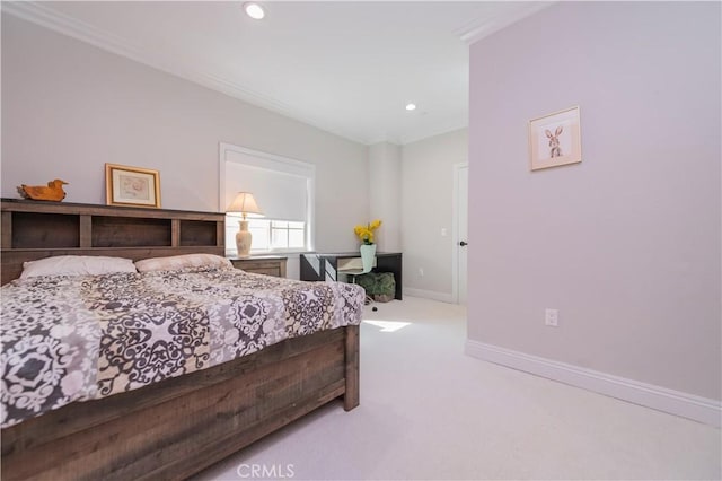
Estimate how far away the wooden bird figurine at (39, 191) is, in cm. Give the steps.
Edges: (17, 188), (66, 192)
Physical span ~ 34.9 cm
Apparent span = sqrt((66 - 17)**2 + (192 - 188)**2) = 49 px
Focal length ~ 300 px
Distance = focal length * physical span / apparent span = 300 * 34.9 / 49 = 213.7 cm
